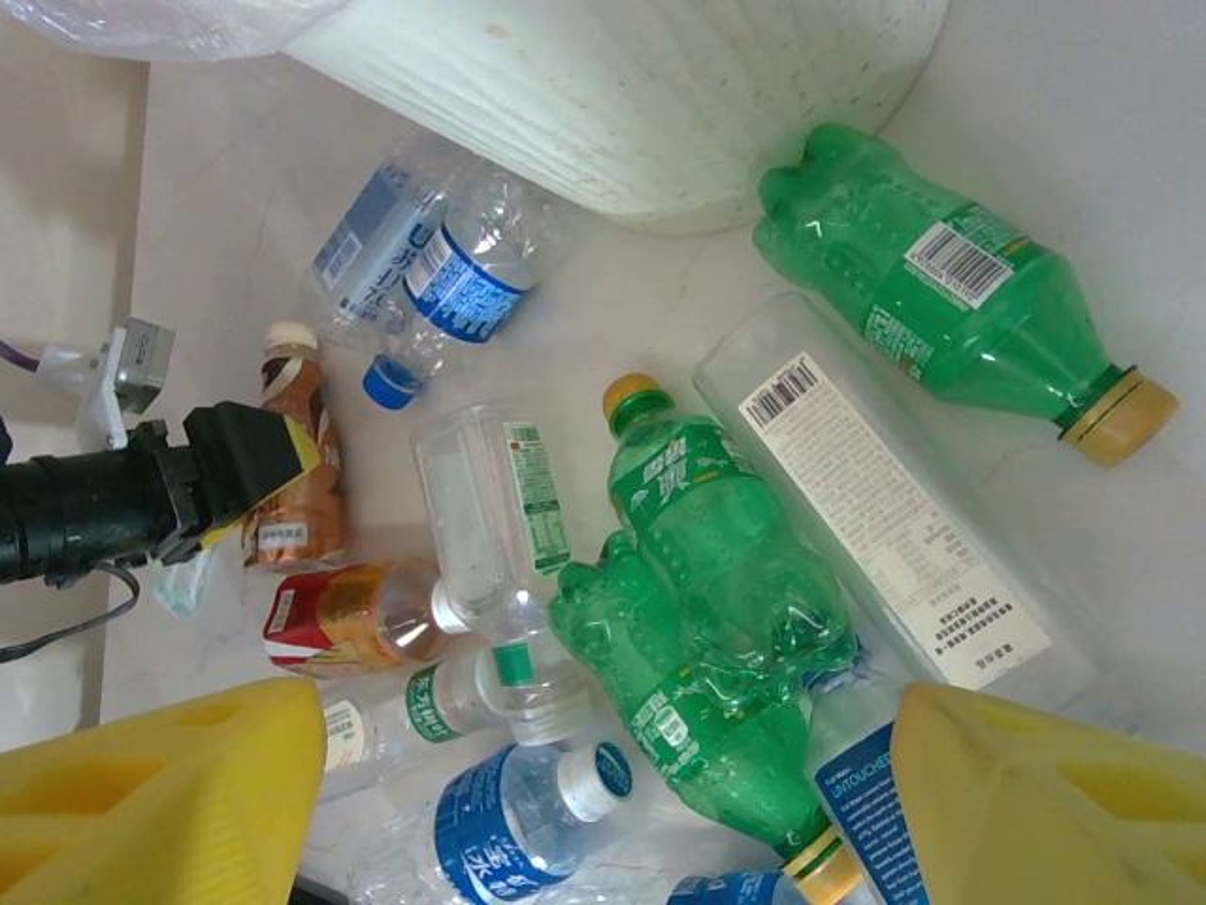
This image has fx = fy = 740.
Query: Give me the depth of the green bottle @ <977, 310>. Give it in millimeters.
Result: about 241 millimeters
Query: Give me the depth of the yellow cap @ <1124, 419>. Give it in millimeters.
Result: about 229 millimeters
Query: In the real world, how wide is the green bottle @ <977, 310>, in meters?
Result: about 0.06 meters
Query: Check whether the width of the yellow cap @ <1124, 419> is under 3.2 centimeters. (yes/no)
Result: yes
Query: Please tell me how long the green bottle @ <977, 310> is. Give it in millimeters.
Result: about 162 millimeters
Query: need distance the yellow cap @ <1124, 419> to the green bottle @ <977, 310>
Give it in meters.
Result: about 0.06 meters
